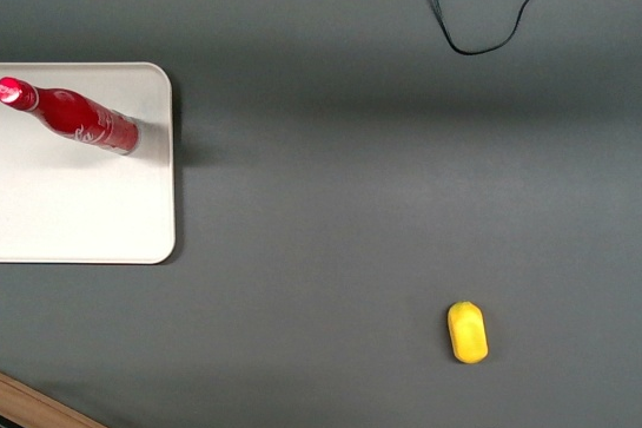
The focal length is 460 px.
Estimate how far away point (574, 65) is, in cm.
58.4
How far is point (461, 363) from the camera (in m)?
0.622
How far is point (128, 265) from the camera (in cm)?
62.5
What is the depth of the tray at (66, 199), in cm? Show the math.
Physical size ≈ 26.6 cm
Edges: (78, 64), (78, 262)
Size in the image = 262 − 64 = 198 px
Depth = focal length × physical size ÷ size in the image = 460 × 26.6 ÷ 198 = 61.8 cm
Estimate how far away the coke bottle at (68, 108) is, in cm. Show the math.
Physical size ≈ 4.9 cm
Edges: (57, 133), (76, 93)
Size in the image = √((76 − 57)² + (133 − 93)²) = 44 px
Depth = focal length × physical size ÷ size in the image = 460 × 4.9 ÷ 44 = 51.2 cm
